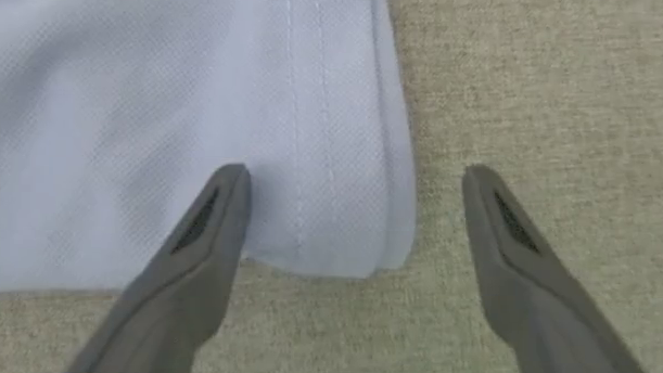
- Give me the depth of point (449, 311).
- 5 inches
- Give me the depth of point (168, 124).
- 5 inches
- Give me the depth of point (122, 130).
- 5 inches
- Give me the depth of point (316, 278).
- 5 inches
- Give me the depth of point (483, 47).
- 5 inches
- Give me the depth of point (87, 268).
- 5 inches
